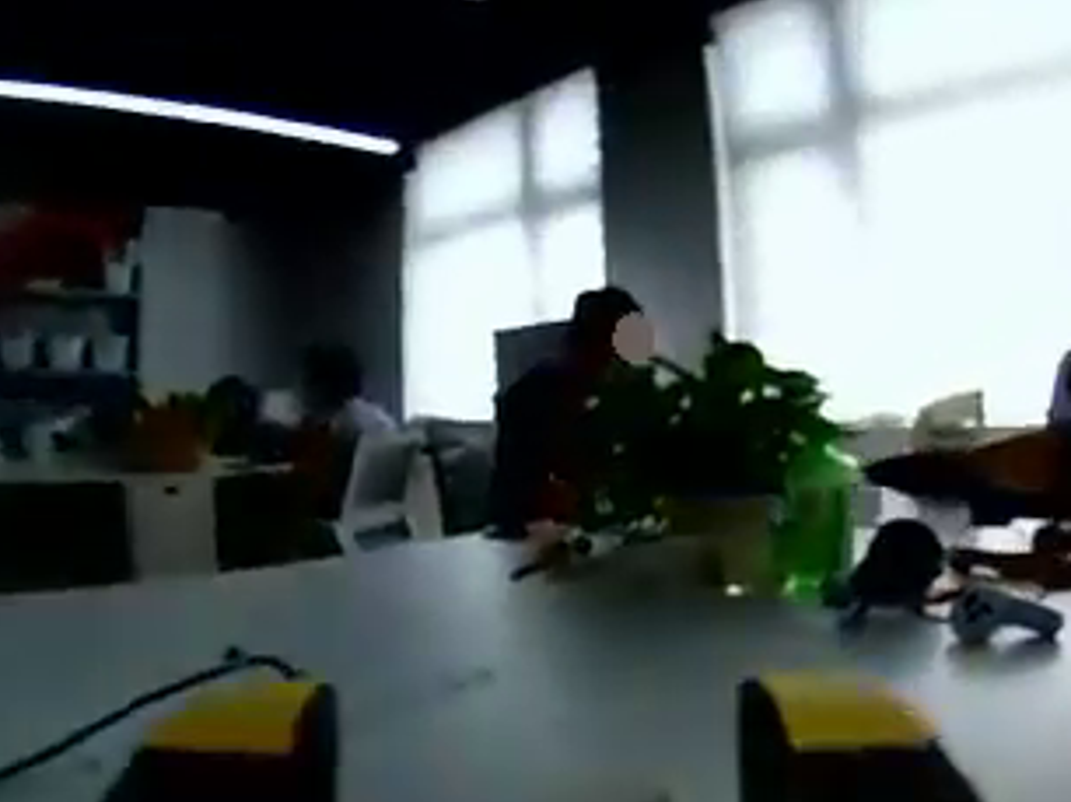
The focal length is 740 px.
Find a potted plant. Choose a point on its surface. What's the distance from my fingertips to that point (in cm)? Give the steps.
Where the fingertips would meet: pixel (529, 651), depth ≈ 12.4 cm
Potted plant: pixel (705, 446), depth ≈ 106.3 cm
Forward = object depth - fingertip depth = 106.3 - 12.4 = 93.9 cm
Right of the fingertips ≈ 24.1 cm
Down from the fingertips ≈ 6.5 cm
Straight-line distance = √(forward² + right² + down²) = √(93.9² + 24.1² + 6.5²) = 97.2 cm
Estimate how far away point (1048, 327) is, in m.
2.029
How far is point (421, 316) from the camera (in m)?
4.545
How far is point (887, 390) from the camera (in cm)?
248.4
